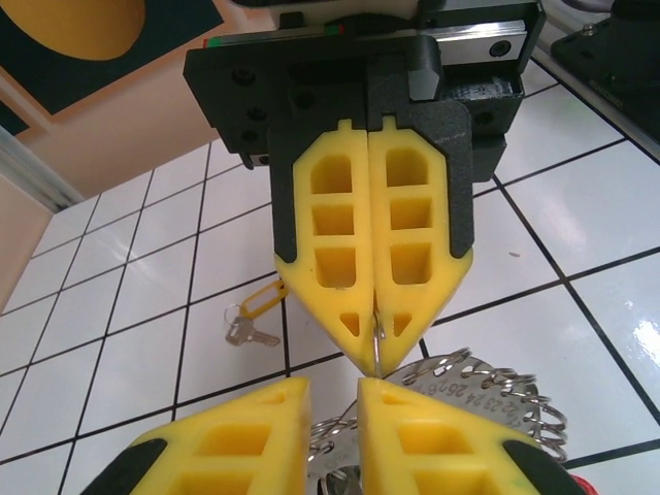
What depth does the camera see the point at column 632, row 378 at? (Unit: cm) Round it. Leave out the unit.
21
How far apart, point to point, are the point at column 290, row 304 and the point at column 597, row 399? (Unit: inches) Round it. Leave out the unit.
9
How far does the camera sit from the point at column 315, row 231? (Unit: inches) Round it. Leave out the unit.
4
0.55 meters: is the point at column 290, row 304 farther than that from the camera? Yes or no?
No.
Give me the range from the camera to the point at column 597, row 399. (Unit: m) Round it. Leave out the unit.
0.22
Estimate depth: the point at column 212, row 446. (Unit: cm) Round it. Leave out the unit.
7
